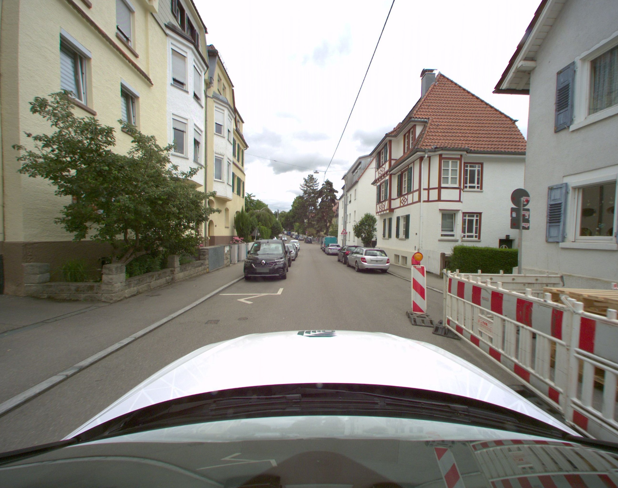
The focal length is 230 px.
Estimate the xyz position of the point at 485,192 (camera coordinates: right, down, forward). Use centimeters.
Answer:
(1041, -300, 1397)

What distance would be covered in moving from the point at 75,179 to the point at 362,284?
8.84 meters

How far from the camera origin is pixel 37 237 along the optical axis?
570 centimetres

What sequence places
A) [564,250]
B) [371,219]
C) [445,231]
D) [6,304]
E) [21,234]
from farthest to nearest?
[371,219] → [445,231] → [564,250] → [21,234] → [6,304]

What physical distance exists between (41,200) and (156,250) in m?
3.22

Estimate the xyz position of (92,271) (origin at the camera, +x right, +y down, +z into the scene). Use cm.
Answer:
(-594, 76, 622)

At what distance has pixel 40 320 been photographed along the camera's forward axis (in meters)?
4.28

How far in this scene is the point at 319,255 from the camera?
27.3 m

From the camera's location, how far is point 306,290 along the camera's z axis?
25.0 feet

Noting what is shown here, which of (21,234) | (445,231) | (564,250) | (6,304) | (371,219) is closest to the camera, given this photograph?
(6,304)

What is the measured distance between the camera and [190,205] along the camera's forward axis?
7.01 m

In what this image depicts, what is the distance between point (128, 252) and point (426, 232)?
14.5m

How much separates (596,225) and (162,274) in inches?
470

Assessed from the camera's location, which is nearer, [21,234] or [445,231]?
[21,234]

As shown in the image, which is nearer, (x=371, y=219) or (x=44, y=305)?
(x=44, y=305)

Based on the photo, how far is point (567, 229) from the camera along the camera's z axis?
6.00 m

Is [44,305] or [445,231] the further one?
[445,231]

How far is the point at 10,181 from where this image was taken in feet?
17.8

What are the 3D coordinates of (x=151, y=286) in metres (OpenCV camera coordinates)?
(-4.84, 1.28, 6.89)

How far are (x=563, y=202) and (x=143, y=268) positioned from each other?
11.9 m

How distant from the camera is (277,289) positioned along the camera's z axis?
7.82 meters

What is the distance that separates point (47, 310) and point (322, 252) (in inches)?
1179

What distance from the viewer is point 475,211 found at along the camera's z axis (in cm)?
1392
